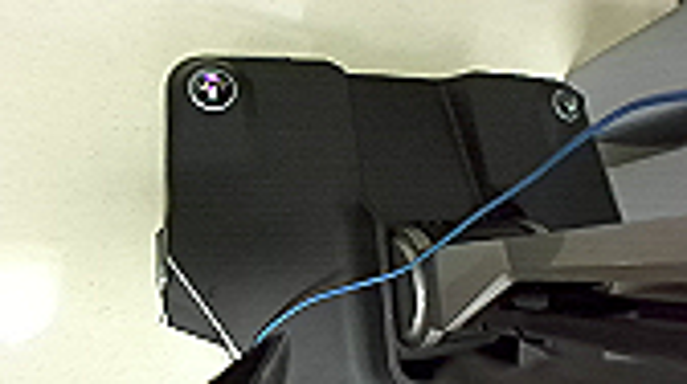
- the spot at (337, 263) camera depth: 42.0 cm
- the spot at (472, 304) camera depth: 31.2 cm
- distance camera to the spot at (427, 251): 34.8 cm
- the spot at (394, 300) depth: 38.1 cm
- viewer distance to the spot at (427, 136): 55.4 cm
